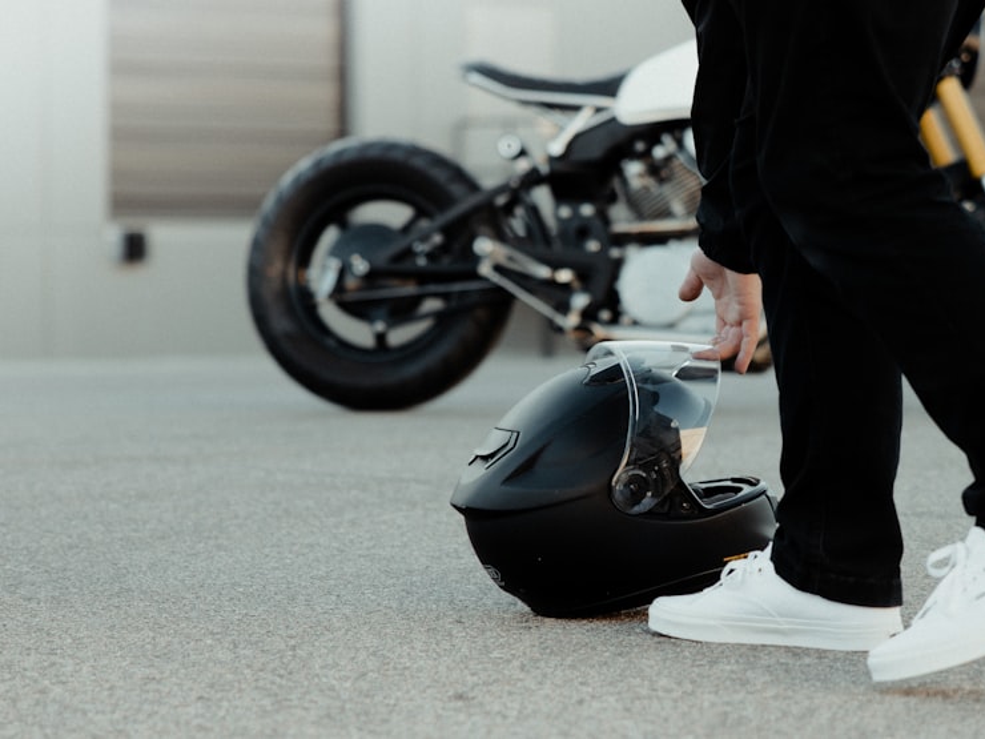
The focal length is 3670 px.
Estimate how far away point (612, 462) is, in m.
3.226
